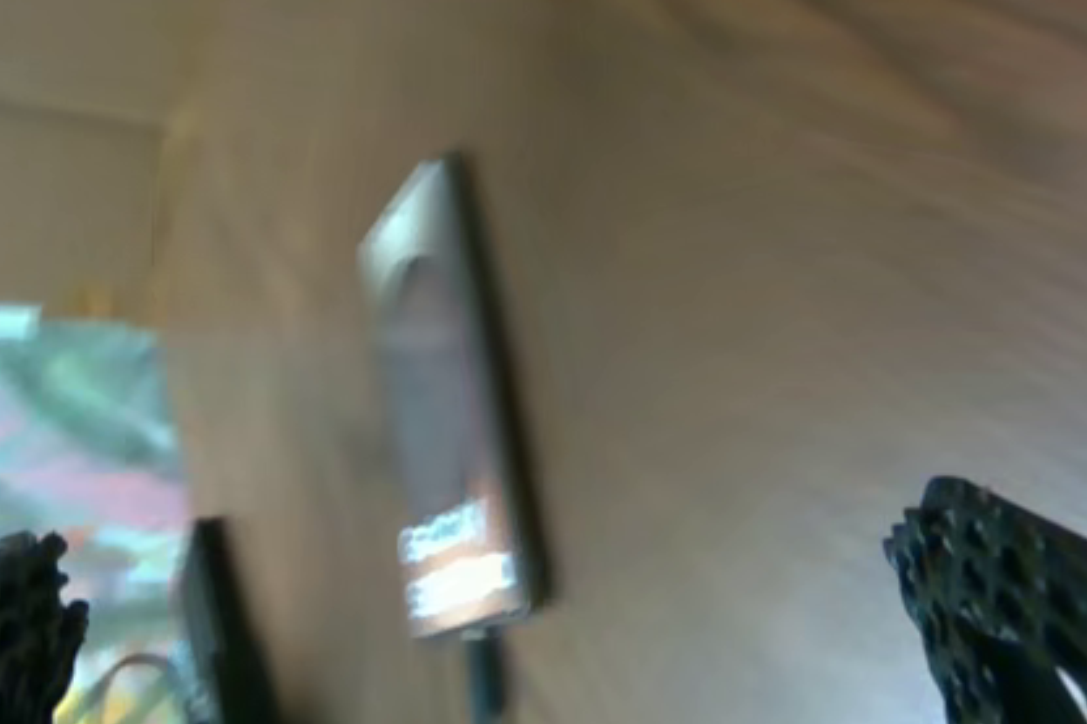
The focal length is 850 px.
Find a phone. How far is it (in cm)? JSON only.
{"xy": [474, 584], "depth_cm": 26.4}
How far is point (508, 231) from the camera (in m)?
0.285
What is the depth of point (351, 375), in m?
0.392
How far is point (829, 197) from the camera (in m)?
0.178
